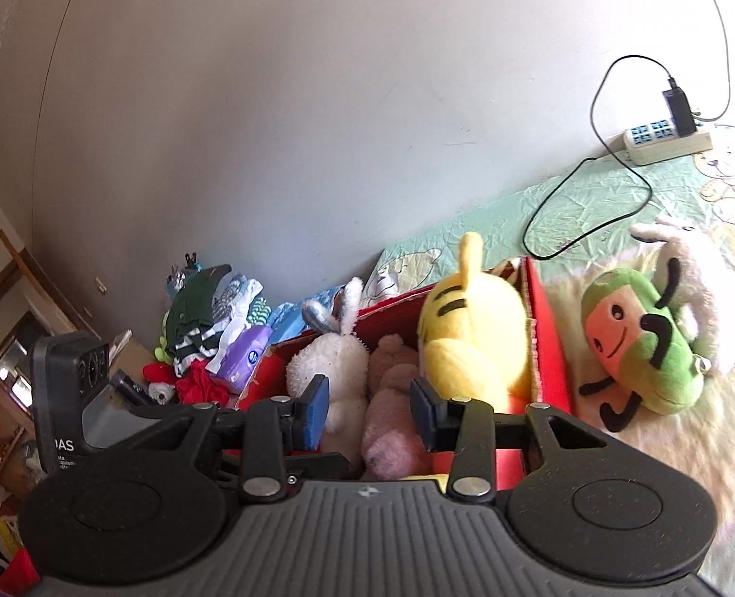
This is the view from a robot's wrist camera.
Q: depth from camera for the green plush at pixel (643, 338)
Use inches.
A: That's 7.5in.
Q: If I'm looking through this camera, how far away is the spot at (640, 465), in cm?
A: Close to 5.1cm.
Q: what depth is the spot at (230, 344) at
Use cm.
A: The spot at (230, 344) sits about 72.6cm away.
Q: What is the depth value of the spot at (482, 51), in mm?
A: 453mm or so.
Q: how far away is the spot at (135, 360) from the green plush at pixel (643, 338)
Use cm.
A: That's roughly 135.1cm.
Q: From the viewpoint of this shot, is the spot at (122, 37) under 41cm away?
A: no
